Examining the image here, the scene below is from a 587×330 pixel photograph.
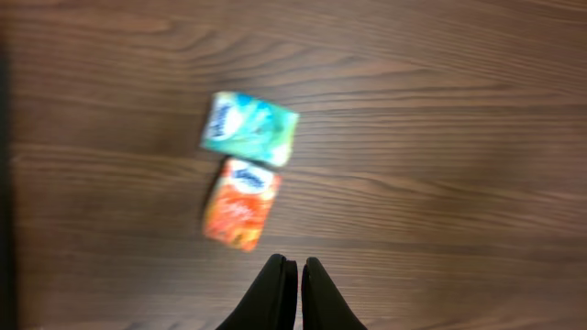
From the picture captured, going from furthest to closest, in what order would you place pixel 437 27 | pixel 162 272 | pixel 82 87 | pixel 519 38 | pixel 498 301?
pixel 498 301, pixel 519 38, pixel 437 27, pixel 162 272, pixel 82 87

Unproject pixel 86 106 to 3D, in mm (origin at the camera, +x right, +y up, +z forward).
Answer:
(-183, 52, 260)

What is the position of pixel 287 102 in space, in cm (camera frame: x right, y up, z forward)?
(-0.7, 6.3, 29.4)

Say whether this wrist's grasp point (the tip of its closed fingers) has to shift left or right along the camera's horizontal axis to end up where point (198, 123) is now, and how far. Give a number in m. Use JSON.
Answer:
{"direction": "left", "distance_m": 0.089}

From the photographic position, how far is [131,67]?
0.264m

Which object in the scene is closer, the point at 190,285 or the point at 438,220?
the point at 190,285

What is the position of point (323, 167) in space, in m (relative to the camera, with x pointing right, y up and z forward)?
(0.029, -0.002, 0.307)

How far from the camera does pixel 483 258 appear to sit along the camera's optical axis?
357 mm

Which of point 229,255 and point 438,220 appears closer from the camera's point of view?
point 229,255

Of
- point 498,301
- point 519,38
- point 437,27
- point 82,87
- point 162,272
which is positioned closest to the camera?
point 82,87

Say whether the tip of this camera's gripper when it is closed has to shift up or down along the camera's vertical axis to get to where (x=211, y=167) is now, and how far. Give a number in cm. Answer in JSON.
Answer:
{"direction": "up", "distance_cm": 3.2}

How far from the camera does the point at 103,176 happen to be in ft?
0.878

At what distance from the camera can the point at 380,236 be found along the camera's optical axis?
1.073ft

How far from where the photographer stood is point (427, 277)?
13.54 inches

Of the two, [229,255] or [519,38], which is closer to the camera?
[229,255]

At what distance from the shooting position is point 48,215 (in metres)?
0.262

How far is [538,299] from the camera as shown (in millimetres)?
380

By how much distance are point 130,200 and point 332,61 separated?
0.771ft

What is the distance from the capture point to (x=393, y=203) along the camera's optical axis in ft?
1.071

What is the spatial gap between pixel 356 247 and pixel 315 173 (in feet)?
0.309

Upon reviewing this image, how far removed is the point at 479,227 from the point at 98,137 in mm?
416

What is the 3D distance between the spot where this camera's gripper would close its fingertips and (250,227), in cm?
18.4

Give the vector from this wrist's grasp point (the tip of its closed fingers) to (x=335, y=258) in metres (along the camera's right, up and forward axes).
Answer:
(0.044, -0.066, 0.224)

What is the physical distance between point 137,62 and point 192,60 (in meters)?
0.048

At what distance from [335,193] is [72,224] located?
24.8 centimetres

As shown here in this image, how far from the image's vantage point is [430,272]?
1.129 ft

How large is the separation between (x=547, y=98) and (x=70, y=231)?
21.00 inches
